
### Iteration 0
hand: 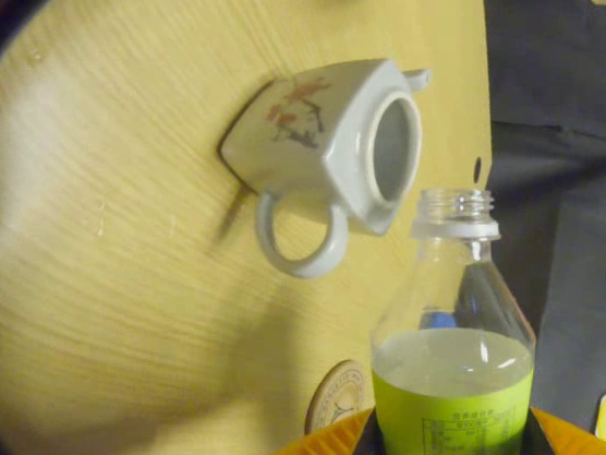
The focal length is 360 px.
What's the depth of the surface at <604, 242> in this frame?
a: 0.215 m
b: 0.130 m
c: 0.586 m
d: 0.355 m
c

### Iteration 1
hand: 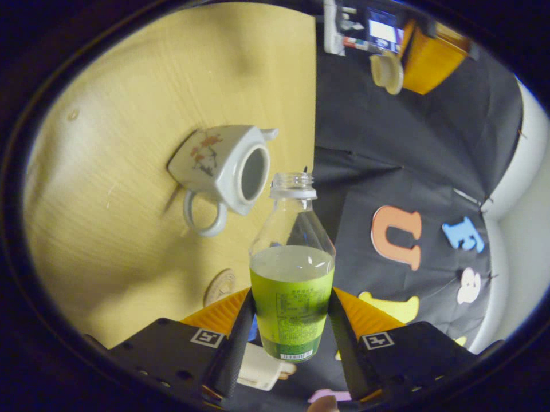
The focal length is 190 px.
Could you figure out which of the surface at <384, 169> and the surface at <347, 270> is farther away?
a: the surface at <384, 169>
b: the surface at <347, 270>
a
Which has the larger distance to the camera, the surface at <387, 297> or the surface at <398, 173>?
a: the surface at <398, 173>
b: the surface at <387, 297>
a
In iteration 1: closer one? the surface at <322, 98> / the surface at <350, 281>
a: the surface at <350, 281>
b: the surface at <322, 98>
a
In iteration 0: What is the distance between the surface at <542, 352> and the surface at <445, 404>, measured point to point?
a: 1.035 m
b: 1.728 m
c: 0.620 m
c

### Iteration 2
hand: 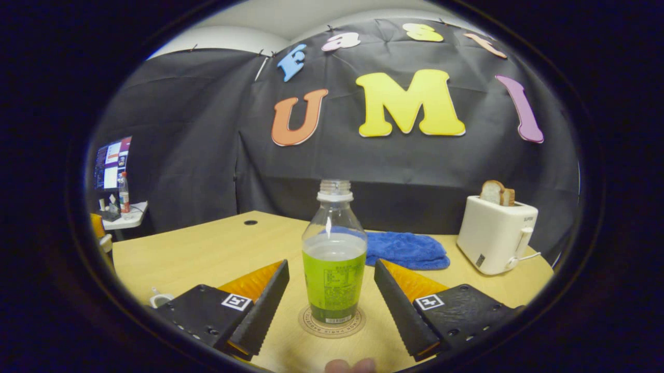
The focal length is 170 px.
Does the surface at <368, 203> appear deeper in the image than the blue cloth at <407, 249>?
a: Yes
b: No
a
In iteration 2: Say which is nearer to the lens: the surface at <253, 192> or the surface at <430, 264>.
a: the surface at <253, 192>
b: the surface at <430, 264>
b
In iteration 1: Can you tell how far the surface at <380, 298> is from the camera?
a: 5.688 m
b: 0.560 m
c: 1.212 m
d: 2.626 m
b
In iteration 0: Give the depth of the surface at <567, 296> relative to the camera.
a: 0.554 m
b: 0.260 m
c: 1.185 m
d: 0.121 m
a
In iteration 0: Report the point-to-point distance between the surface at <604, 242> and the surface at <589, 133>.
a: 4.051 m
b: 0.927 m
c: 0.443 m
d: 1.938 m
c
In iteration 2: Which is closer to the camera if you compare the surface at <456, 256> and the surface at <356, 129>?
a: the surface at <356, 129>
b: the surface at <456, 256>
b
